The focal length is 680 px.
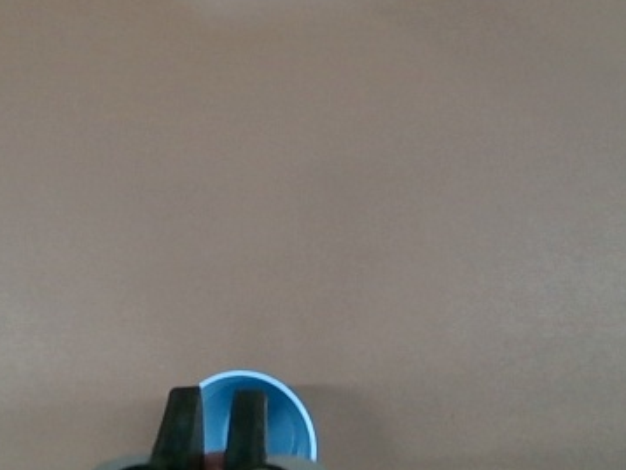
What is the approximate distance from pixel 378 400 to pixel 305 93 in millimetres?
231

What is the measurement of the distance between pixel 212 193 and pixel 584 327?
27.5 centimetres

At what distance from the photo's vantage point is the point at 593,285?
1.581 feet

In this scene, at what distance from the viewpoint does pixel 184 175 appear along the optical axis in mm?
506

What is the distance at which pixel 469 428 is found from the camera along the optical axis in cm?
46.3

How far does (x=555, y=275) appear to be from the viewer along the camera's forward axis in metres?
0.484

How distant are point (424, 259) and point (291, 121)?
143 millimetres

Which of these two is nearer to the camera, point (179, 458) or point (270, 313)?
point (179, 458)

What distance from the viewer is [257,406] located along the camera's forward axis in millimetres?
153

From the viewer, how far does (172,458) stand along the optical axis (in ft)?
0.426

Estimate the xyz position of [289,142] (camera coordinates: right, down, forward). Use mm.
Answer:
(-18, -71, 510)

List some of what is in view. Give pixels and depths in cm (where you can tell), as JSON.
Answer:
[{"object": "chopstick", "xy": [215, 469]}, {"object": "blue cup", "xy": [285, 416], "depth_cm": 39.2}]

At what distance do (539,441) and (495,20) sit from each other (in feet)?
1.013

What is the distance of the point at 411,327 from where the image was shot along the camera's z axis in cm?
47.8

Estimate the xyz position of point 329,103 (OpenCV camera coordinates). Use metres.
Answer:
(0.012, -0.101, 0.516)

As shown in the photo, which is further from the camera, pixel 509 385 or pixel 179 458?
pixel 509 385

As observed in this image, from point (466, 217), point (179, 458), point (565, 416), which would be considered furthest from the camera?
point (466, 217)

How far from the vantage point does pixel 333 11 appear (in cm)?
53.4
